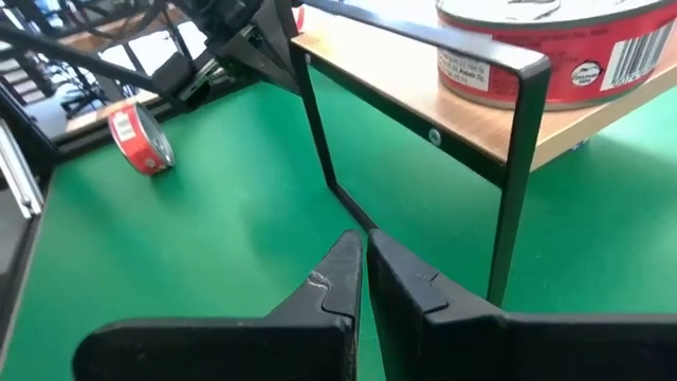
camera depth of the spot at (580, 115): 129 millimeters
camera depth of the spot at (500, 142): 120 millimeters
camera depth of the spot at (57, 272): 337 millimeters
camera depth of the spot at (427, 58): 175 millimeters
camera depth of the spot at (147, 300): 287 millimeters
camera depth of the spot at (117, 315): 281 millimeters
